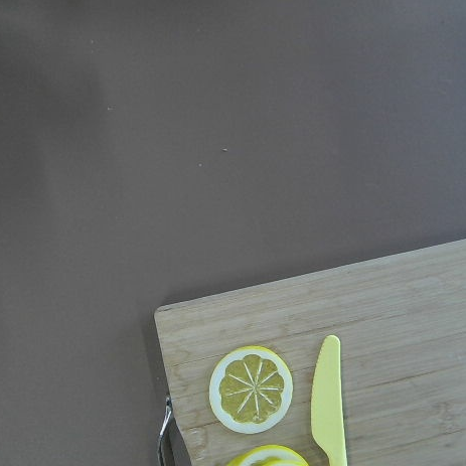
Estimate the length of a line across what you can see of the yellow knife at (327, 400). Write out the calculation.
True size ~ 2.1 cm
Opposite edges: (311, 402), (342, 400)
Apparent size = sqrt((342 - 311)**2 + (402 - 400)**2) = 31 px
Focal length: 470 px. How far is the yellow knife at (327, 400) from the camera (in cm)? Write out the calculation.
Depth = focal length * true size / apparent size = 470 * 2.1 / 31 = 31.8 cm
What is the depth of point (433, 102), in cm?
36.2
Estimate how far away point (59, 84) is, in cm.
34.7
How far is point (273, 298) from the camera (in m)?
0.331
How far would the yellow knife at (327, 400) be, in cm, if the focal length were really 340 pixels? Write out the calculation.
Depth = focal length * true size / apparent size = 340 * 2.1 / 31 = 23.0 cm
